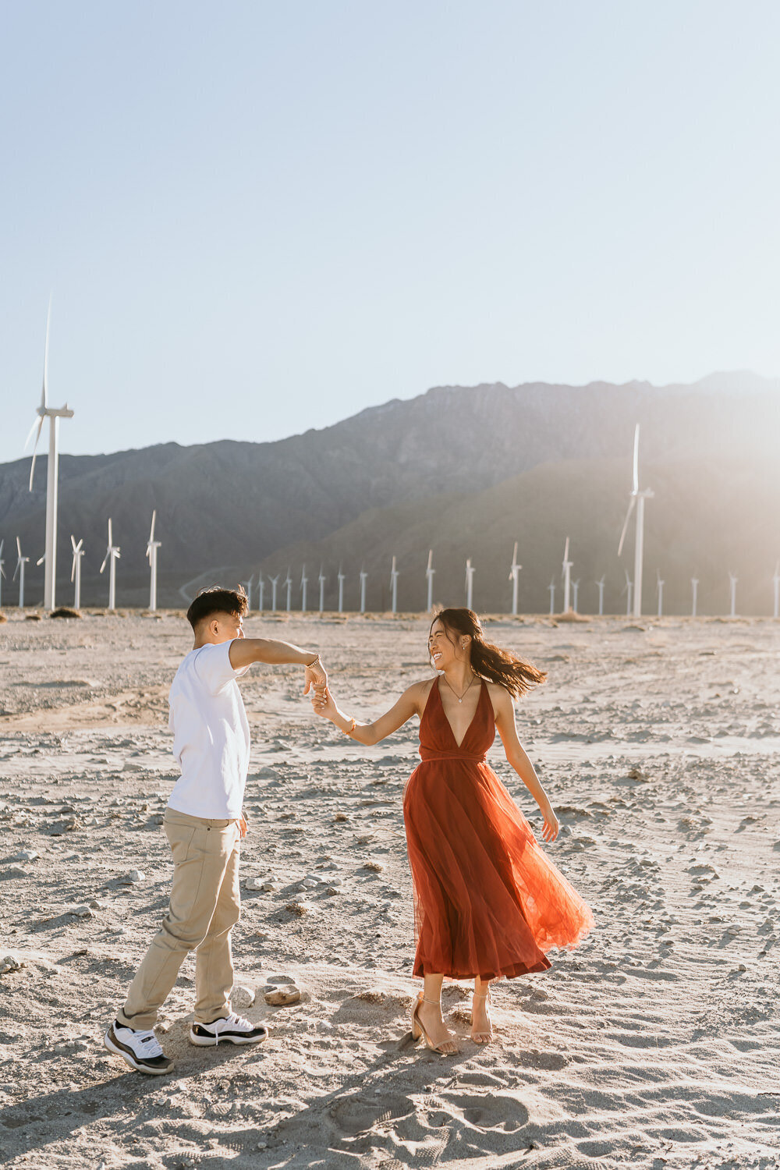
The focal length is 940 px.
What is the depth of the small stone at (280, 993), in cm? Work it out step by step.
Endpoints: (263, 996), (300, 994)
Physical size ≈ 18.7 cm
Size in pixels = √((300 − 263)² + (996 − 994)²) = 37 px
Depth = focal length × physical size ÷ size in pixels = 940 × 18.7 ÷ 37 = 475.1 cm
